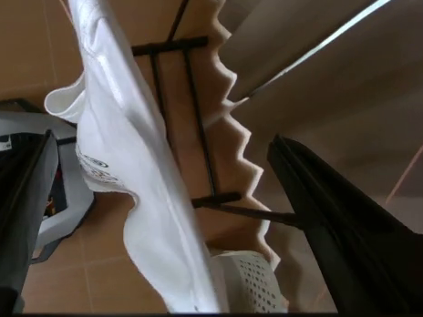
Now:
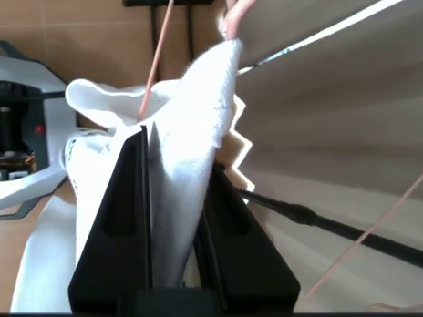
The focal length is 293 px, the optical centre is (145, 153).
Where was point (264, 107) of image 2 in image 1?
[269, 132]
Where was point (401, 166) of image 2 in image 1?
[405, 166]
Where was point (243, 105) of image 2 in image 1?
[249, 132]
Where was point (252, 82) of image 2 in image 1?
[253, 110]
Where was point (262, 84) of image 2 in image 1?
[263, 110]
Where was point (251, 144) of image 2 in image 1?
[262, 170]
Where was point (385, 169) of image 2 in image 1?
[391, 172]
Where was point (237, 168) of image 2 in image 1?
[252, 195]
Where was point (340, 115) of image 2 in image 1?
[338, 127]
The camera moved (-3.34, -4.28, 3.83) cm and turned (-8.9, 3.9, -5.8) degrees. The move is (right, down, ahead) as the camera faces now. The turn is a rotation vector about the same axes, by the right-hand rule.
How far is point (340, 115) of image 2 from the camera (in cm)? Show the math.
In image 1: (338, 127)
Lens distortion: small
Corrected for the turn = (338, 127) rotated by (8.9, -3.9, 5.8) degrees = (318, 101)
Parallax in x = 318 - 340 = -22 px
Pixels from centre = 318 - 145 = 173 px
Depth = (focal length * move right - pixels from centre * move ahead) / parallax = (293 * (-3.34) - 173 * 3.83) / (-22) = (-978.62 - 662.59) / (-22) = -1641.21 / (-22) = 74.6 cm
